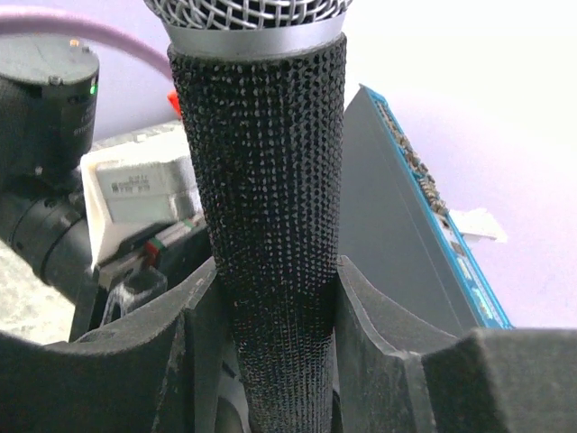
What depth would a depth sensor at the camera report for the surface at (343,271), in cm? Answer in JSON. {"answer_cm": 12.2}
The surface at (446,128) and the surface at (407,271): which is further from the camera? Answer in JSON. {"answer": "surface at (446,128)"}
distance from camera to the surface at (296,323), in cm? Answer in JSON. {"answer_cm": 11.7}
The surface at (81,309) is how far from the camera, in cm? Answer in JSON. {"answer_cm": 18.5}
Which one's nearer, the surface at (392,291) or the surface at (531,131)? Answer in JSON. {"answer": "surface at (392,291)"}
